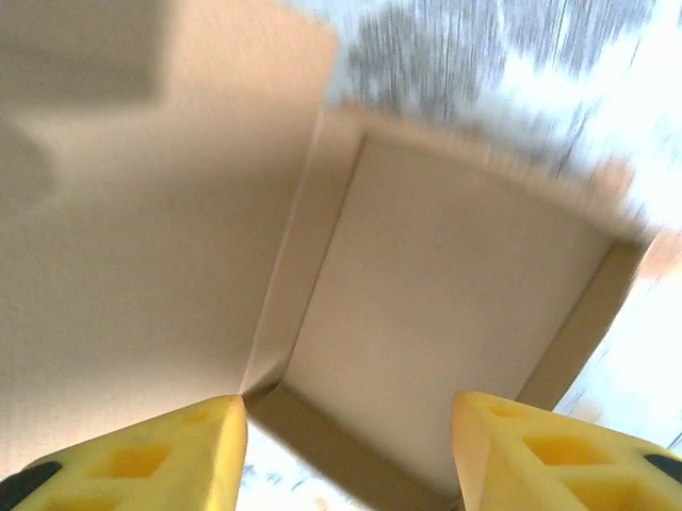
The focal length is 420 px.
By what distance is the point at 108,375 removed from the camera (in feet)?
0.54

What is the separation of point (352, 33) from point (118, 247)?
0.17 meters

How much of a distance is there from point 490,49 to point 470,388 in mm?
180

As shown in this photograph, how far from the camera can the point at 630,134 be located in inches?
7.11

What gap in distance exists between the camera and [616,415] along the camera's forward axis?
205 mm

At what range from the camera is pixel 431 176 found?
0.739ft

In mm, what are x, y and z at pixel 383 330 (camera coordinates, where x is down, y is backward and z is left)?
(46, -257, -24)

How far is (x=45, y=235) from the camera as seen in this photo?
0.403 ft

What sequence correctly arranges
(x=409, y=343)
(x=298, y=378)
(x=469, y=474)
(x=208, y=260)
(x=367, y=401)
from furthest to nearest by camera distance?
(x=298, y=378), (x=367, y=401), (x=409, y=343), (x=208, y=260), (x=469, y=474)

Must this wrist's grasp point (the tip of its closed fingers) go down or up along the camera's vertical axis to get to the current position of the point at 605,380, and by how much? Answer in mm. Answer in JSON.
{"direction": "down", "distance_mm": 27}

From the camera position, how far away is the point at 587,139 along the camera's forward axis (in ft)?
0.62

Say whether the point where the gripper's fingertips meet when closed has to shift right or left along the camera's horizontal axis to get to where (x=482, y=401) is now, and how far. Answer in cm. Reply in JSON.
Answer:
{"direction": "right", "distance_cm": 2.7}

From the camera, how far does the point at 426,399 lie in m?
0.25

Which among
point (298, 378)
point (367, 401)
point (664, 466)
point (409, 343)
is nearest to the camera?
point (664, 466)

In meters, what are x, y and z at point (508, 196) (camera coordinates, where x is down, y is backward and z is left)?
(-0.030, -0.209, -0.083)

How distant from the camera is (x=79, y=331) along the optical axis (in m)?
0.15

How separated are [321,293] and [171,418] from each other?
0.20 metres

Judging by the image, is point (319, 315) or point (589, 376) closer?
point (589, 376)

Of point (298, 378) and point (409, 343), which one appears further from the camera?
point (298, 378)

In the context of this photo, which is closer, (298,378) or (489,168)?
(489,168)

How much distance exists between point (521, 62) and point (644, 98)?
0.177 ft

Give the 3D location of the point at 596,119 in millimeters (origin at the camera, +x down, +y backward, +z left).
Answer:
(-61, -185, -114)

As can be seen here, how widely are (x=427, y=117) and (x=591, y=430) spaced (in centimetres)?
18.1

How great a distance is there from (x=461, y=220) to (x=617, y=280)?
0.254 ft

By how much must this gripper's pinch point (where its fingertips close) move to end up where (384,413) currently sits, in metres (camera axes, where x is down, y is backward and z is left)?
(0.067, -0.175, -0.025)

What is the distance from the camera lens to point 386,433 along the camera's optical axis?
270 millimetres

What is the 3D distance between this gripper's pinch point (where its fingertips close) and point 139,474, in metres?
0.04
